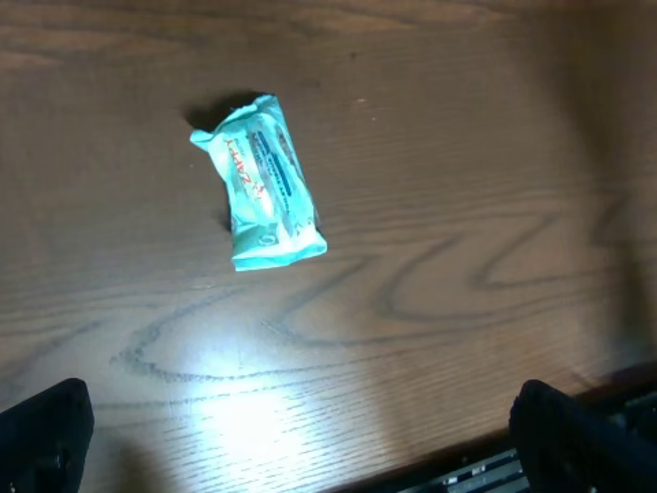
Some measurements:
Of the spot at (247, 436) and the spot at (633, 133), the one in front from the camera's view is the spot at (247, 436).
The distance separating the spot at (623, 48) and the spot at (152, 312) is roughly 49.5 cm.
In this image, the depth of the spot at (152, 312) is roughly 32.8 cm.
The 3D distance between the spot at (62, 323) and the spot at (633, 133) comes to 54.5 cm.
